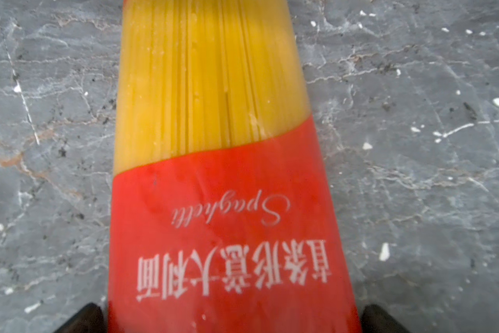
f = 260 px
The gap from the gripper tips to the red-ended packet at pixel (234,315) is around 2.5 cm.
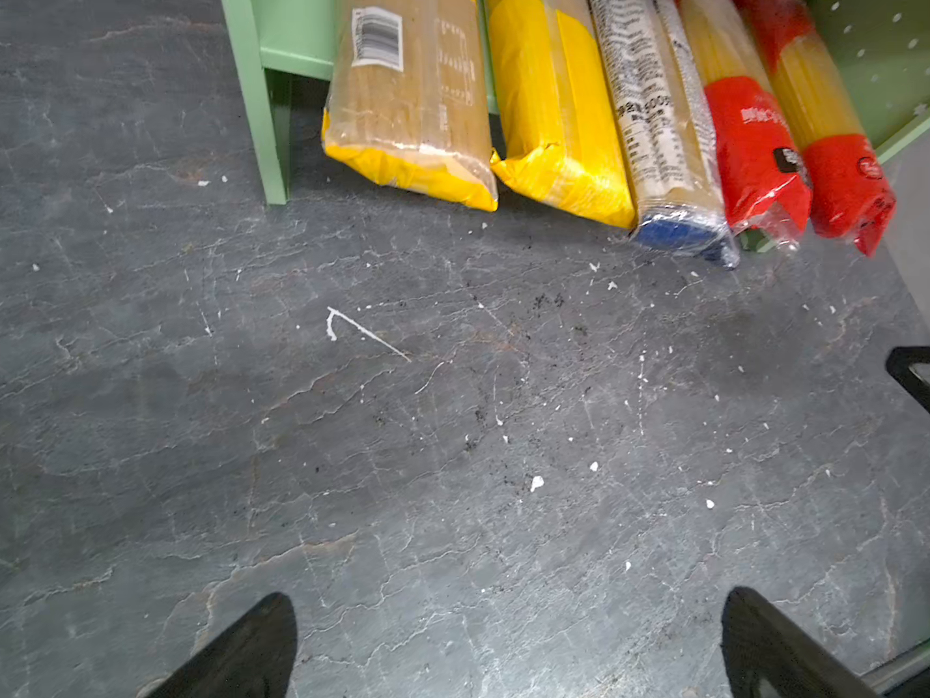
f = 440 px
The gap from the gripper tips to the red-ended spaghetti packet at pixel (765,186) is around 29.8 cm.
